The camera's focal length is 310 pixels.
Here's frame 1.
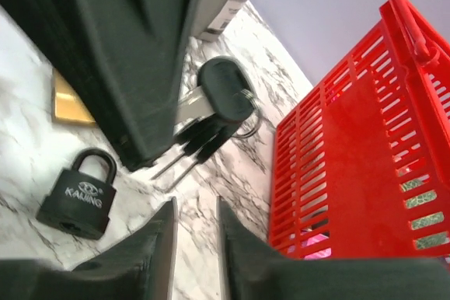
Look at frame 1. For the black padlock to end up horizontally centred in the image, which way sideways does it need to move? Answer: right
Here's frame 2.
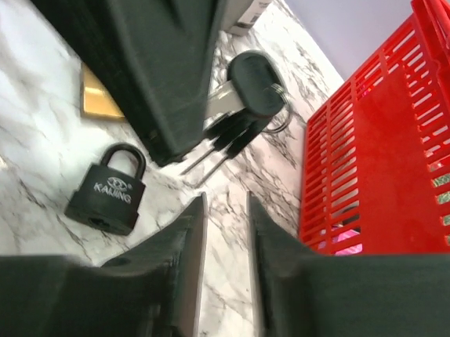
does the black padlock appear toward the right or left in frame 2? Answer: left
